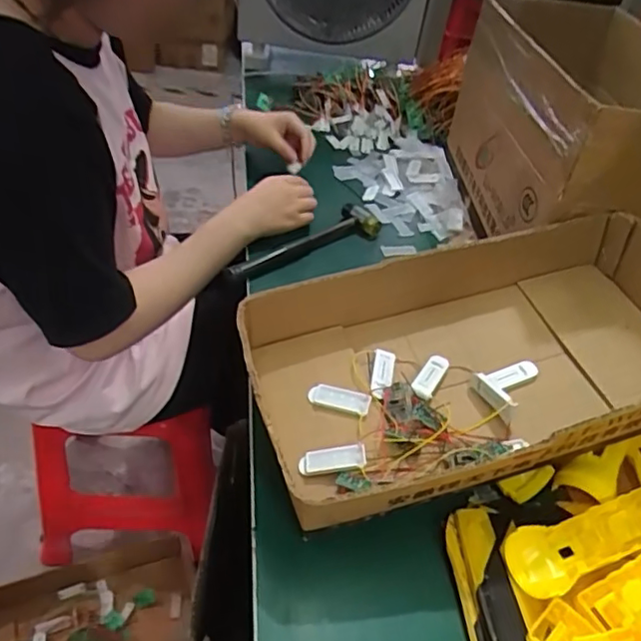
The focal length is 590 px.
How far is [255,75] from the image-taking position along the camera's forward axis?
1.194m

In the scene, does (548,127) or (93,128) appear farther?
(548,127)

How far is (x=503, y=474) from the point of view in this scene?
0.475 m

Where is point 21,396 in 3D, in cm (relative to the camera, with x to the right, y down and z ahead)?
(-39.2, 10.0, 76.7)

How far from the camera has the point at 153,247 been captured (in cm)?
80.3

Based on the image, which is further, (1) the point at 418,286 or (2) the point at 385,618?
(1) the point at 418,286

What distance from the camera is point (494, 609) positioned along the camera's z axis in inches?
17.21

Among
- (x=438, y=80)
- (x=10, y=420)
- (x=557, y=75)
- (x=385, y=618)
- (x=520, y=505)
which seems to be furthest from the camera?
(x=10, y=420)

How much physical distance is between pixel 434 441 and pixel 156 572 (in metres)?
0.861

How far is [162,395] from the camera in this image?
0.790 metres

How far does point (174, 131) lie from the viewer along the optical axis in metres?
0.930

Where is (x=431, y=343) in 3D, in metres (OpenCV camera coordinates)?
(0.114, 0.024, 0.599)

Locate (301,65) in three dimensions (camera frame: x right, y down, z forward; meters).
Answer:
(-0.041, -0.542, 1.246)

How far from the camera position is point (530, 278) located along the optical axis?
0.643m

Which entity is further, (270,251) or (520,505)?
(270,251)

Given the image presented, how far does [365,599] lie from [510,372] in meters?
0.252

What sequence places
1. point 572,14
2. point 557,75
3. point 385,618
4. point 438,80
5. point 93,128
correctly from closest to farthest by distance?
point 385,618 < point 93,128 < point 557,75 < point 572,14 < point 438,80

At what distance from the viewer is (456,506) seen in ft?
1.646

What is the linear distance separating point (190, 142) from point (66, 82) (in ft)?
1.232

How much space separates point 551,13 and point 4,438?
137.2 centimetres

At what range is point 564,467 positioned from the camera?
52.7cm

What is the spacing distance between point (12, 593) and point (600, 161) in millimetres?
1174

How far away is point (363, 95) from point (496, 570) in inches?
34.49
